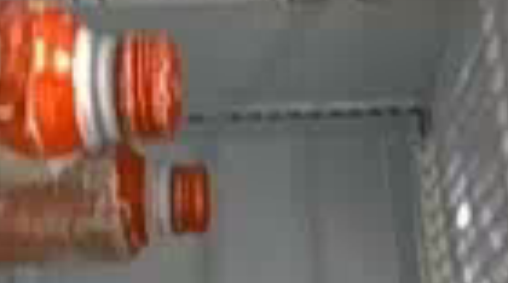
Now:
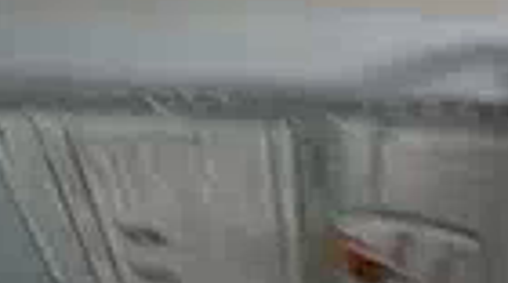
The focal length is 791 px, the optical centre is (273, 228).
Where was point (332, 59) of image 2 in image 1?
out of view
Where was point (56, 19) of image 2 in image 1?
out of view
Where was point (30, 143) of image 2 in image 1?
out of view
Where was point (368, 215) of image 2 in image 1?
out of view
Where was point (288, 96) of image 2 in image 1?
out of view
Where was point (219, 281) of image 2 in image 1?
out of view
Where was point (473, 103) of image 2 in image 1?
out of view
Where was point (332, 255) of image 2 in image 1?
out of view
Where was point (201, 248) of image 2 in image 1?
out of view
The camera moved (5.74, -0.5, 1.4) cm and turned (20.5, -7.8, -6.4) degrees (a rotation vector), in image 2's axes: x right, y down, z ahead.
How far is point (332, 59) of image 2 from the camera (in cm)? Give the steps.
Match in image 1: out of view, so can't triangulate
Depth ≈ 29.8 cm
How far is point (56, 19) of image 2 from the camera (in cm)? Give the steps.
Match in image 1: out of view, so can't triangulate
Depth ≈ 30.1 cm
